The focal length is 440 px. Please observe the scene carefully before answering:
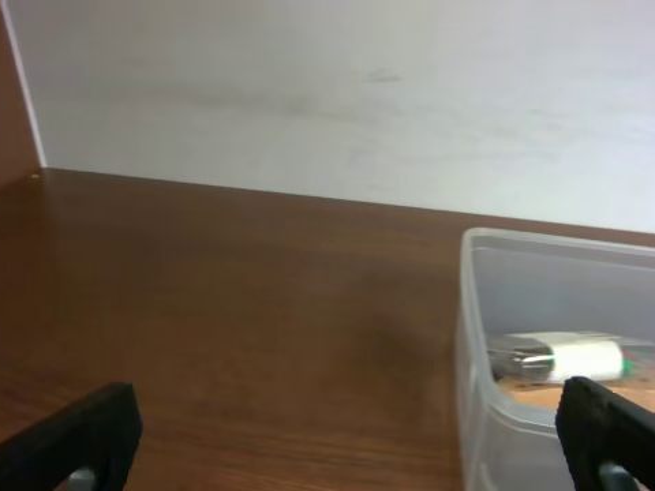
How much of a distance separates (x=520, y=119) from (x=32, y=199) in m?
0.644

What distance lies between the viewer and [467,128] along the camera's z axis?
0.565 metres

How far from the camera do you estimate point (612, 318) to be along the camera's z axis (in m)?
0.344

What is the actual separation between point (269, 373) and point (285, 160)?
0.367 m

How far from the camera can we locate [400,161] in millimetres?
602

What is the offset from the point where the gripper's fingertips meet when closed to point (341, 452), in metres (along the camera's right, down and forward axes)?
(0.005, 0.097, 0.184)

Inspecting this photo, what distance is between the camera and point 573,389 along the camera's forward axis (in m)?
0.088

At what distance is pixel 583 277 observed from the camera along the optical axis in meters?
0.334

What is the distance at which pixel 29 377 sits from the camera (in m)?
0.330

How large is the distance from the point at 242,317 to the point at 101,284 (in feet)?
0.486

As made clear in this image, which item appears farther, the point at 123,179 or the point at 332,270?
the point at 123,179

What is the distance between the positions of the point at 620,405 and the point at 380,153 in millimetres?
551

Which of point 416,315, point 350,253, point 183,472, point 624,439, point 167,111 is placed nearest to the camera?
point 624,439

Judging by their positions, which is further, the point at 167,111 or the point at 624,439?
the point at 167,111

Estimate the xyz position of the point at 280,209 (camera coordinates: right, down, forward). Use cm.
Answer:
(-6.3, -4.9, 60.3)

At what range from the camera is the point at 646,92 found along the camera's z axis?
50.4 cm

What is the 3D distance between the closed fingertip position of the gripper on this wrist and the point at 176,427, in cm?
23.9

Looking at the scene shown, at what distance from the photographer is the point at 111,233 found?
0.525 meters

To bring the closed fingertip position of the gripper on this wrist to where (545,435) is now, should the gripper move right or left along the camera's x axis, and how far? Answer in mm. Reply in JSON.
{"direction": "right", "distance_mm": 91}

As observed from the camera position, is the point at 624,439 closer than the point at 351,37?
Yes

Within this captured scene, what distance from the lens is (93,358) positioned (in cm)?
34.8

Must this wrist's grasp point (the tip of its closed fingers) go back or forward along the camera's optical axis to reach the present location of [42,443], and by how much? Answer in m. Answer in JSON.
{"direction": "back", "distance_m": 0.025}

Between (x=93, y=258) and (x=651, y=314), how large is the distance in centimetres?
52.4

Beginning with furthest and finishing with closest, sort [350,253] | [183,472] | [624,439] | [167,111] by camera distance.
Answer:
[167,111] > [350,253] > [183,472] > [624,439]

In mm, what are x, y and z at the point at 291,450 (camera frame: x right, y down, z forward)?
(-22, 129, 280)

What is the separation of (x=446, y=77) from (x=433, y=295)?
0.284 metres

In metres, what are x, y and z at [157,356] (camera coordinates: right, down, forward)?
(-0.131, 0.086, 0.350)
